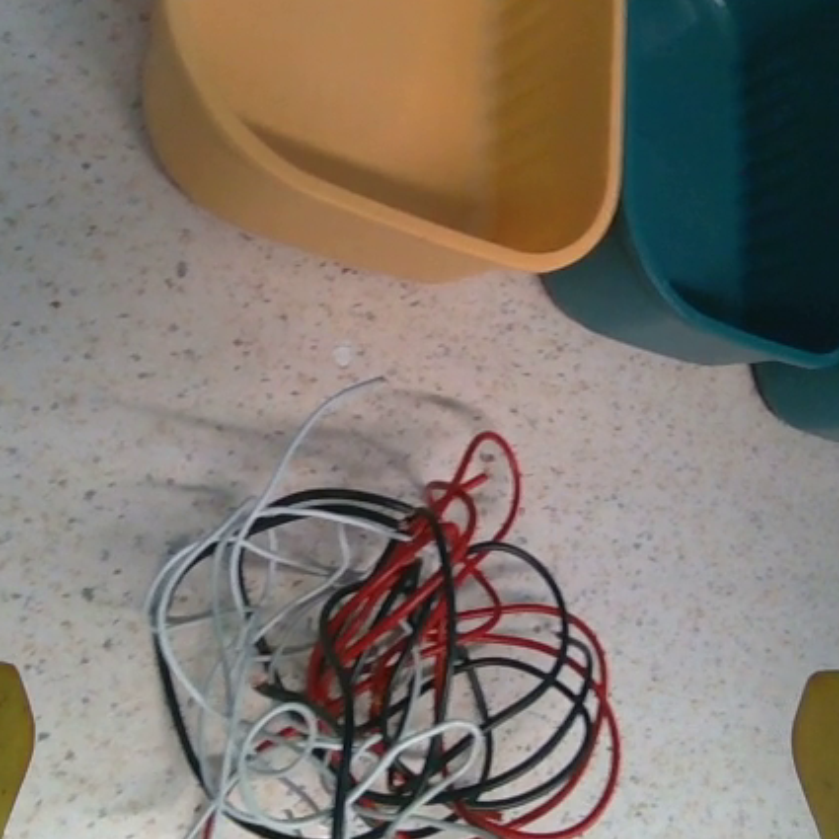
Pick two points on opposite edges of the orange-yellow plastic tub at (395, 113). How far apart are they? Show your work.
Real size: about 16.2 cm
Edges: (147, 118), (620, 118)
Apparent size = 620 - 147 = 473 px
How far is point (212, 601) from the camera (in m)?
0.240
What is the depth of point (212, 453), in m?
0.248
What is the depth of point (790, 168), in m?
0.392
